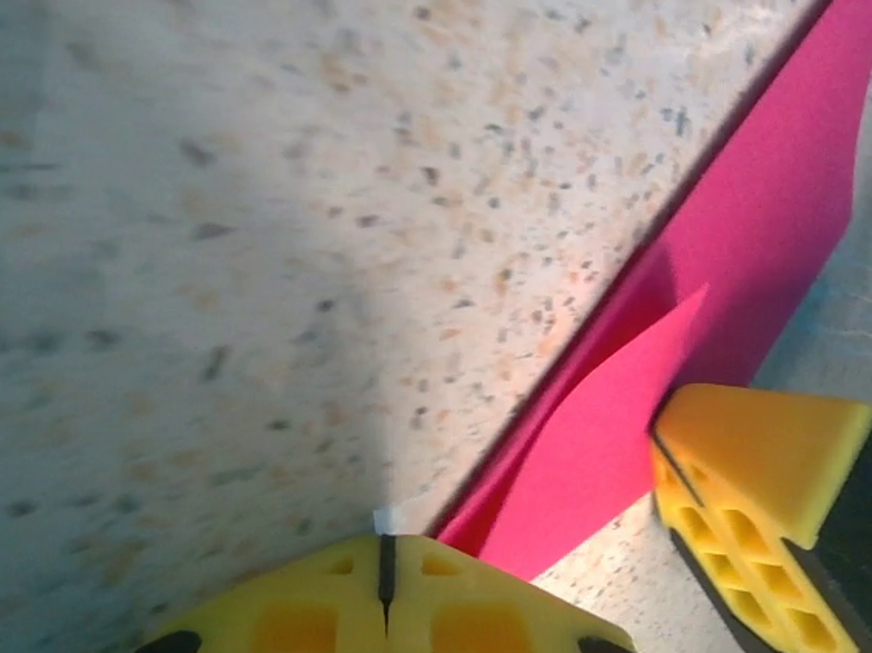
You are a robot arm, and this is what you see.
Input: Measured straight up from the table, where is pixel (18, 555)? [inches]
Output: 0.0
